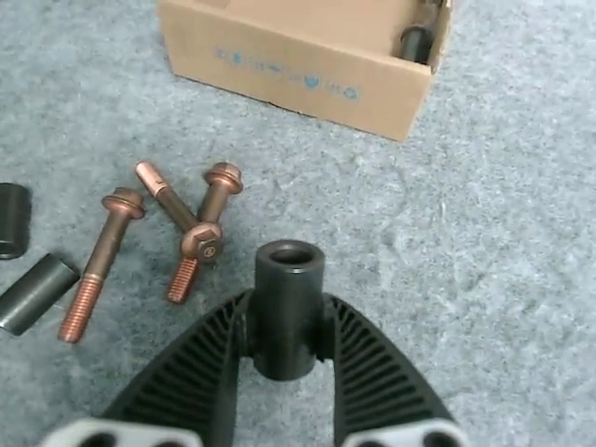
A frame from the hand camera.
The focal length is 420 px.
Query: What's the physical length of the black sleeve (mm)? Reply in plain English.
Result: At full length, the black sleeve measures close to 41 millimetres.
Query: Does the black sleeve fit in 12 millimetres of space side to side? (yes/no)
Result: No.
